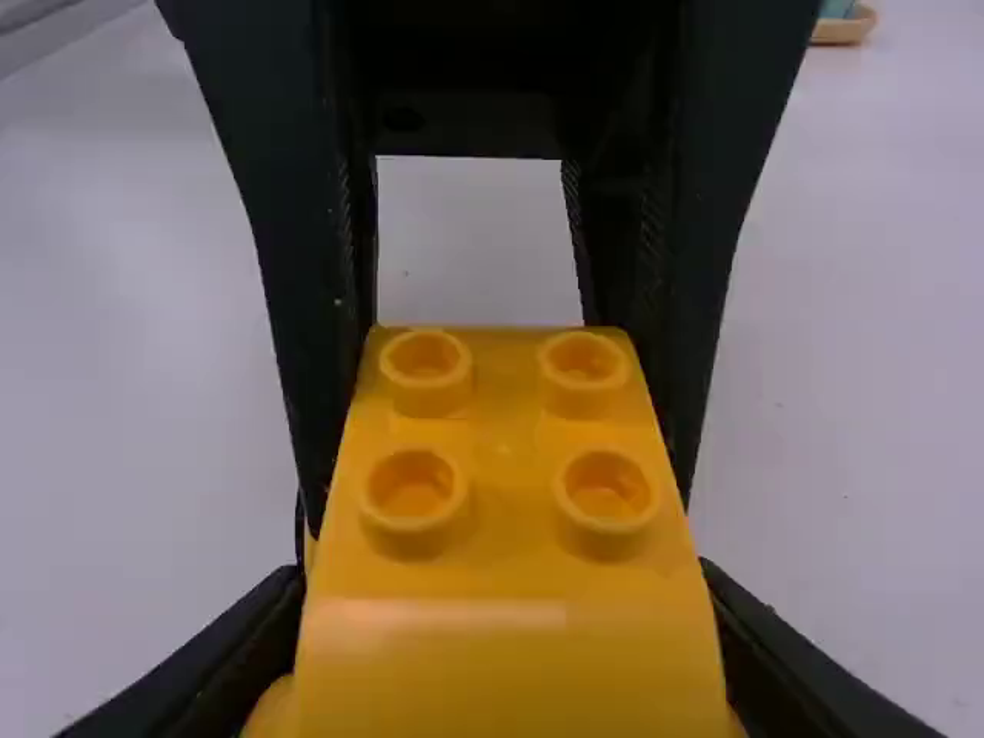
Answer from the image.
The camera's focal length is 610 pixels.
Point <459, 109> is 0.067 m above the table.
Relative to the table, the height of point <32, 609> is 0.000 m.
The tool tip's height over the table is 0.016 m.
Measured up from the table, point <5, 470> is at 0.000 m.
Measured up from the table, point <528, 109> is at 0.067 m.
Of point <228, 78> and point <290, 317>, point <228, 78> is higher.
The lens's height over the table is 0.106 m.
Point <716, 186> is 0.075 m above the table.
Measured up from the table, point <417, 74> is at 0.073 m.
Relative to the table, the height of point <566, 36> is 0.079 m.
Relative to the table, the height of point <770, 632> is 0.042 m.
